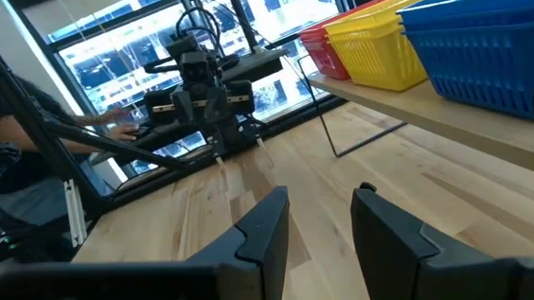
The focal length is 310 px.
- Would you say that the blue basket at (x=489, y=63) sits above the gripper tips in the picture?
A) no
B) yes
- B) yes
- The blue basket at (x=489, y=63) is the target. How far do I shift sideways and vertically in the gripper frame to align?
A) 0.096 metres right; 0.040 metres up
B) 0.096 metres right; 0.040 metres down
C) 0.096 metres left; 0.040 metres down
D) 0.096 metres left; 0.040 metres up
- A) 0.096 metres right; 0.040 metres up
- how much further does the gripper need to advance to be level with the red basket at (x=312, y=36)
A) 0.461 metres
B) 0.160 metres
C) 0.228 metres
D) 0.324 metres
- D) 0.324 metres
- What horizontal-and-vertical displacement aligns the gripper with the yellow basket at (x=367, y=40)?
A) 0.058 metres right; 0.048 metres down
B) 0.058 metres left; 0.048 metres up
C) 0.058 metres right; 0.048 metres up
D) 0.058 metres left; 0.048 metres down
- C) 0.058 metres right; 0.048 metres up
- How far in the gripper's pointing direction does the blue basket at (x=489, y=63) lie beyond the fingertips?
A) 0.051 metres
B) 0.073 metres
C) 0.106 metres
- B) 0.073 metres
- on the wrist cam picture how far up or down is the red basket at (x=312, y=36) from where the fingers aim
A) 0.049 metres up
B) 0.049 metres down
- A) 0.049 metres up
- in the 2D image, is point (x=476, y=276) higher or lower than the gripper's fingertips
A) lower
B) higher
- A) lower
